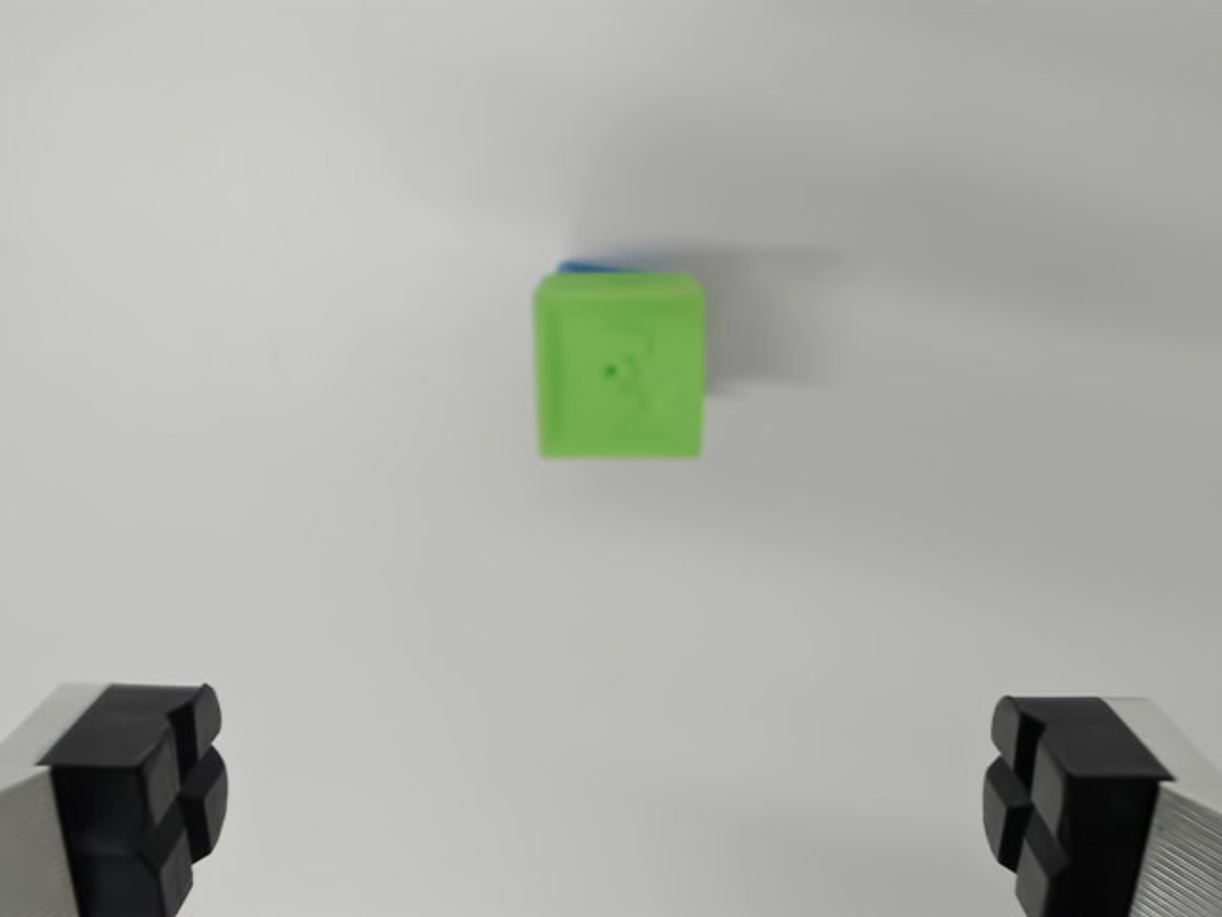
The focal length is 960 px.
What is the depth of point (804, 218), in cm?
39.9
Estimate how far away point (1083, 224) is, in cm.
39.8
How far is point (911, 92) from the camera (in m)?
0.385
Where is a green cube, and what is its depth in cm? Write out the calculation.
Position in the image: (617, 335)
Endpoints: (537, 364), (703, 364)
Apparent size = 703 − 537 = 166 px
Actual size ≈ 5.4 cm
Distance from the camera = focal length × actual size ÷ apparent size = 960 × 5.4 ÷ 166 = 31.2 cm
